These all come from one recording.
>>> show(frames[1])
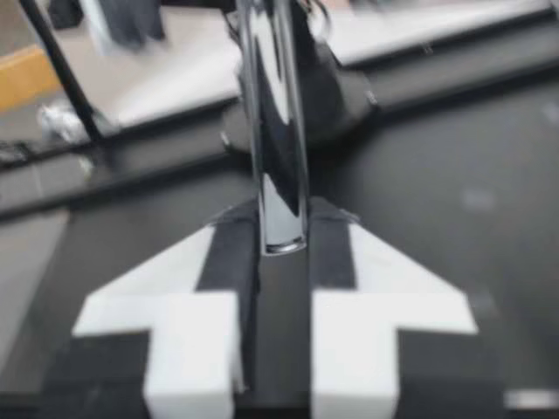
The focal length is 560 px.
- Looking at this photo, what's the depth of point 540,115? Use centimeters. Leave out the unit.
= 62.2
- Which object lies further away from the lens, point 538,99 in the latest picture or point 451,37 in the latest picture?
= point 451,37 in the latest picture
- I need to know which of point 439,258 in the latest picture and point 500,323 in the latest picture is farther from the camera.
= point 439,258 in the latest picture
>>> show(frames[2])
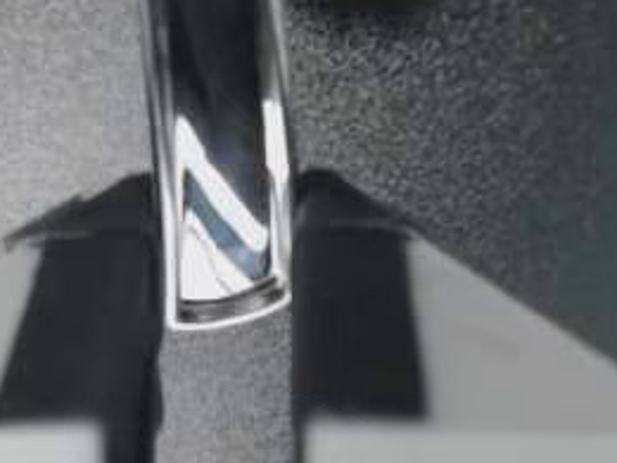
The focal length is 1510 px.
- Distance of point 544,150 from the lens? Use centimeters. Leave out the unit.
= 16.3
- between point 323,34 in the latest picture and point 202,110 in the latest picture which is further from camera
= point 323,34 in the latest picture
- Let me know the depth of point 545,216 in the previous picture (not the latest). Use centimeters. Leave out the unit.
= 48.5
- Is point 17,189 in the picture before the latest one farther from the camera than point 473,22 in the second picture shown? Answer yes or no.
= Yes
